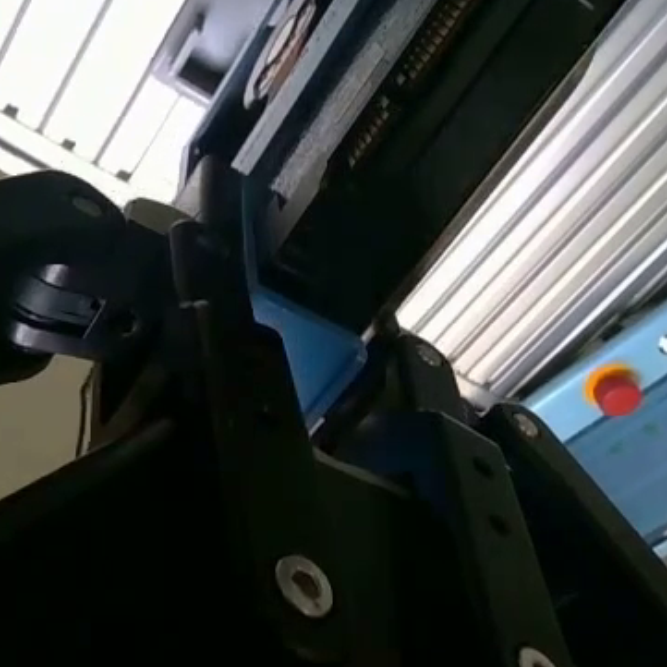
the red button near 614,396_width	1.2 inches.
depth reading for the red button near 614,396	19.4 inches.
